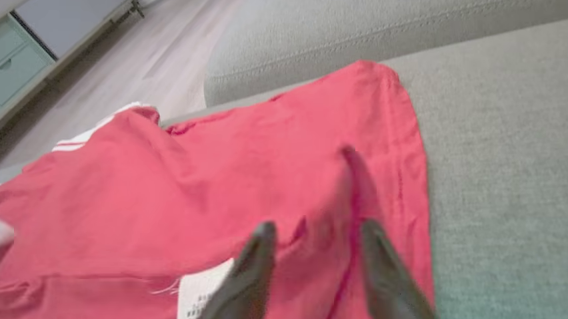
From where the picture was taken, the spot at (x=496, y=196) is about 13 cm away.
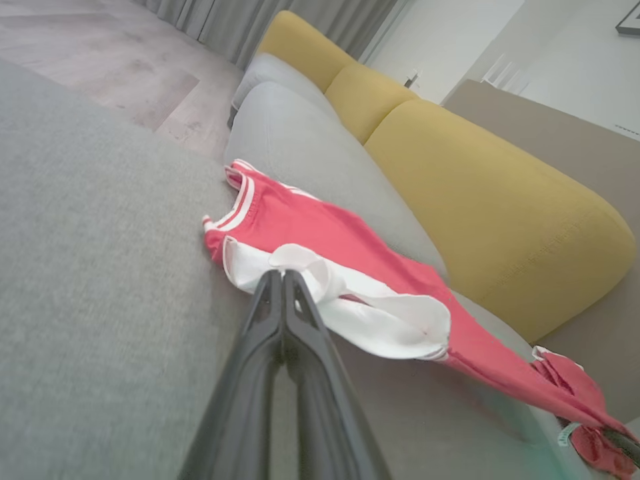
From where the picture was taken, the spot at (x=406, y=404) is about 26 cm away.
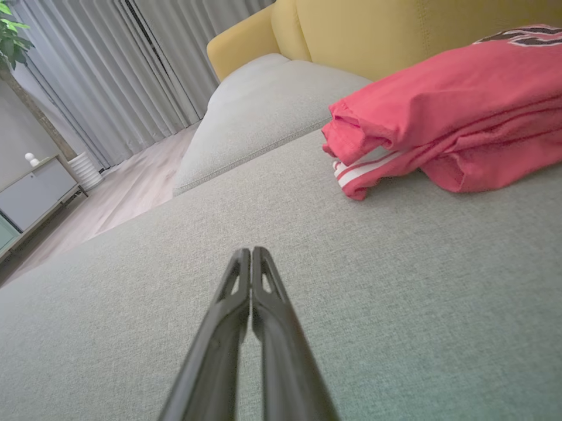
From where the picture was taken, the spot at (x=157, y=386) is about 18 cm away.
